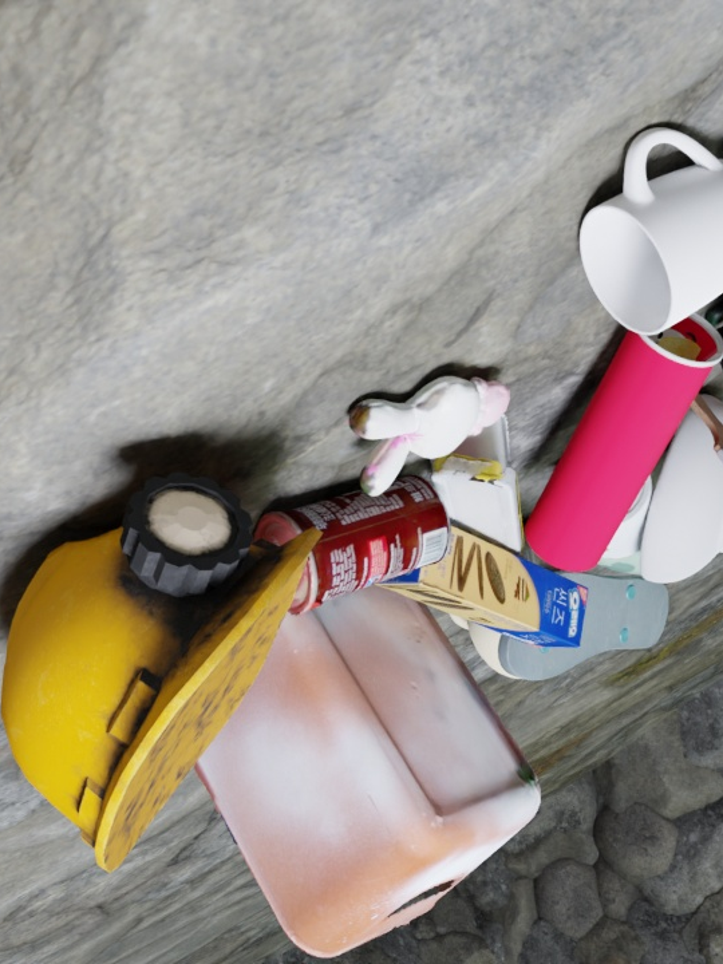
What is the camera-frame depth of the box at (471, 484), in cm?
96.3
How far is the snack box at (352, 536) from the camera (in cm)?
86.1
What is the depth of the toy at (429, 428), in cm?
80.6
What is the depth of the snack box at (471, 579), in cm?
100.1
